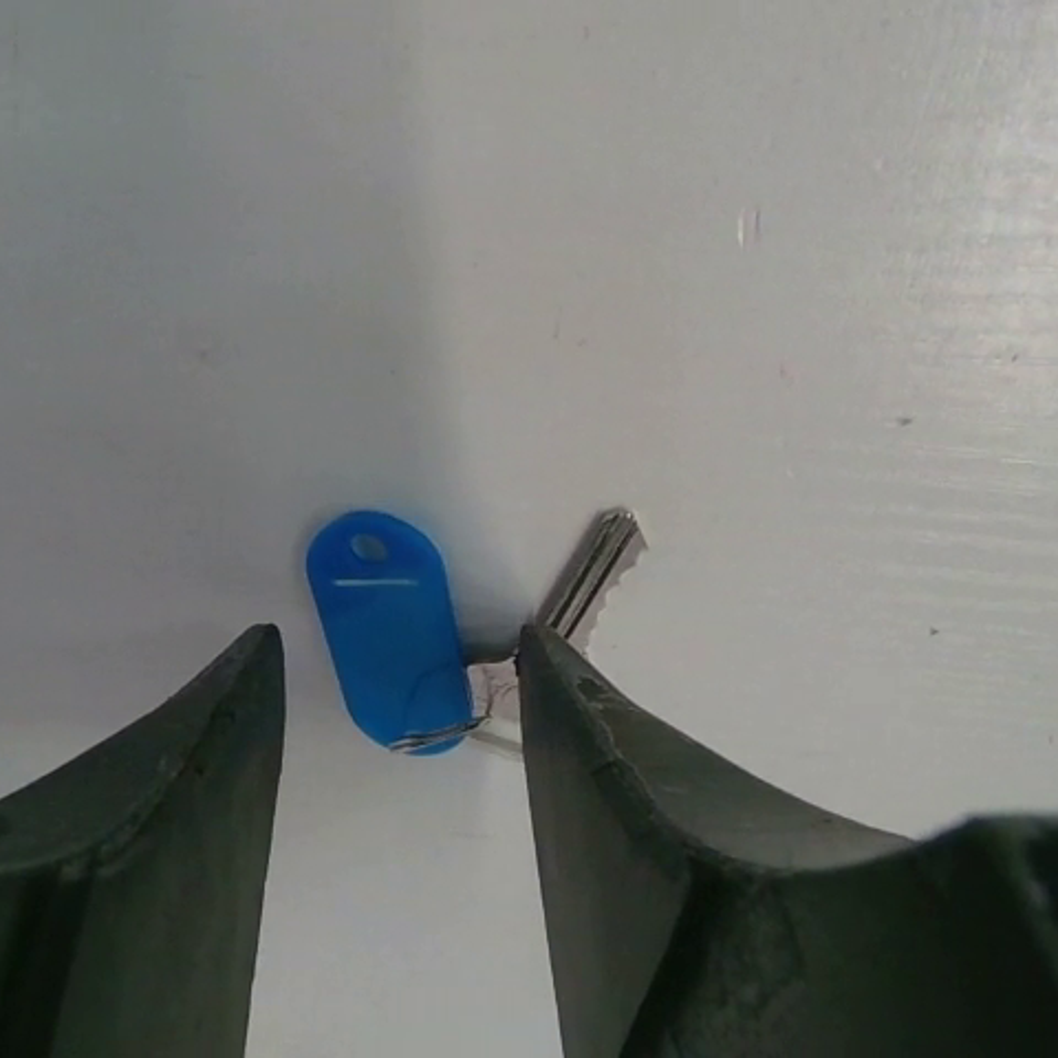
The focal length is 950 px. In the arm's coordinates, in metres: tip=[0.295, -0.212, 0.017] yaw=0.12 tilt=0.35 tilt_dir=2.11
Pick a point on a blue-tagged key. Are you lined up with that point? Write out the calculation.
Blue-tagged key: at (375, 567)
Spot straight below the gripper: (402, 634)
Gap right in the image: about -0.004 m
Gap up in the image: about 0.013 m
Image right, in the arm's axes = (cos(yaw), sin(yaw)) = (cos(0.12), sin(0.12)) = (0.993, 0.120)
Image up, in the arm's axes = (-sin(yaw), cos(yaw)) = (-0.120, 0.993)
Move = gap right * image right + gap up * image up = -0.004 * (0.993, 0.120) + 0.013 * (-0.120, 0.993) = (-0.006, 0.012) m
Goal = tip + move = (0.295, -0.212) + (-0.006, 0.012) = (0.289, -0.200) m
Distance to move = sqrt((-0.006)^2 + 0.012^2) = 0.013 m
Lined up (within 0.02 m)? 0.013 < 0.02, so yes
